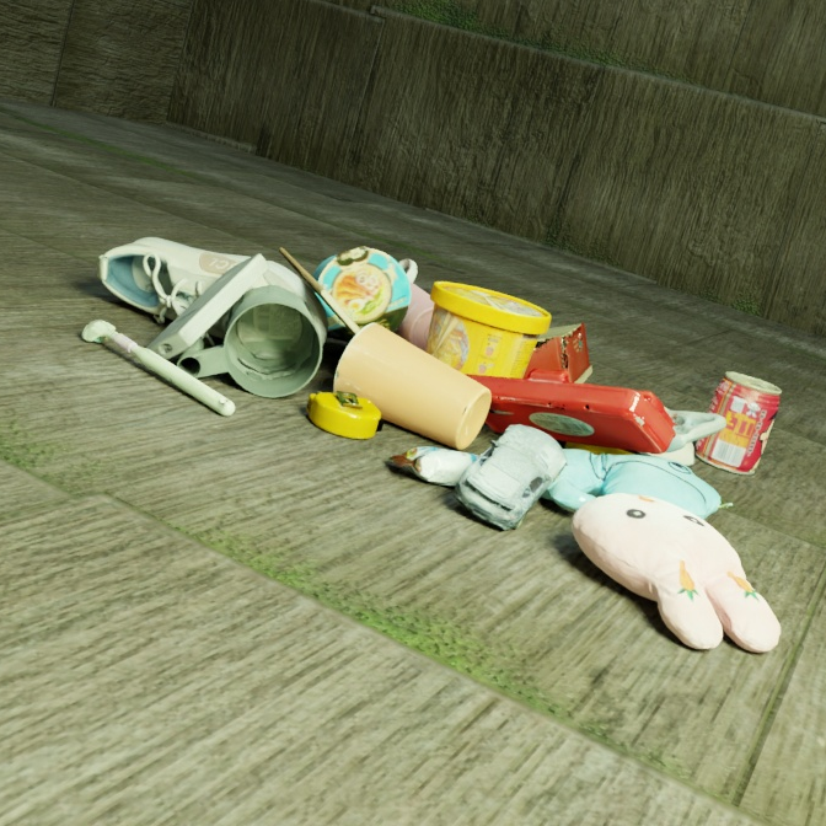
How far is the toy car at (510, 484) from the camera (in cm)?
83.8
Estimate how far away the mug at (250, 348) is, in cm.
99.7
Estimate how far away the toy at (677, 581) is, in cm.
75.6
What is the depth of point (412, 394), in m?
0.95
